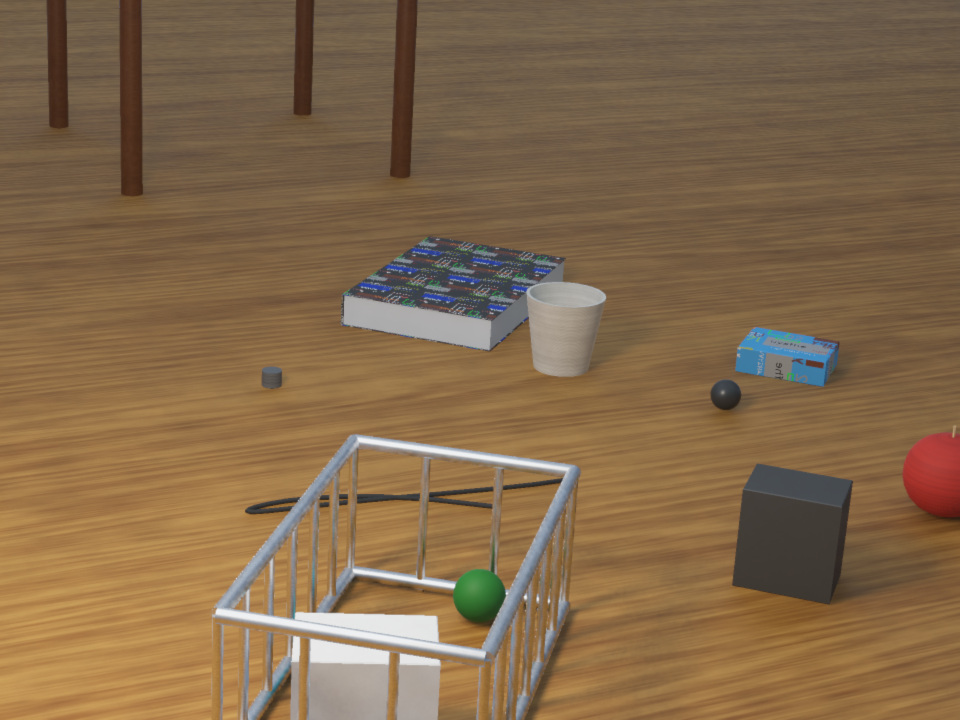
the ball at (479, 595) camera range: 142 cm
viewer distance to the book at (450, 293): 207 cm
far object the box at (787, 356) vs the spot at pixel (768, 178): The spot at pixel (768, 178)
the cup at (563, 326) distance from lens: 192 cm
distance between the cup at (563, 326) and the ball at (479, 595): 55 cm
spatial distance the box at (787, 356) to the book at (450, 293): 37 cm
